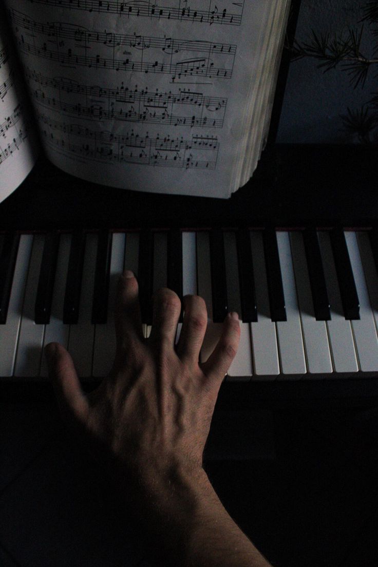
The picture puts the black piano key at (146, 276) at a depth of 58.9 centimeters.
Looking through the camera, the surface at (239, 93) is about 51.9 centimeters away.
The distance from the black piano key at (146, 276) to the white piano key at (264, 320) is 11.6 centimeters.
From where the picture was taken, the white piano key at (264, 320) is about 57.9 centimeters away.
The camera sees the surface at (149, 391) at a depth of 53.7 centimeters.
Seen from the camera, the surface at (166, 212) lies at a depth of 60.3 centimeters.
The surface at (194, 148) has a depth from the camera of 56.3 centimeters.
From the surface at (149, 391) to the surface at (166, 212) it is 17.1 centimeters.
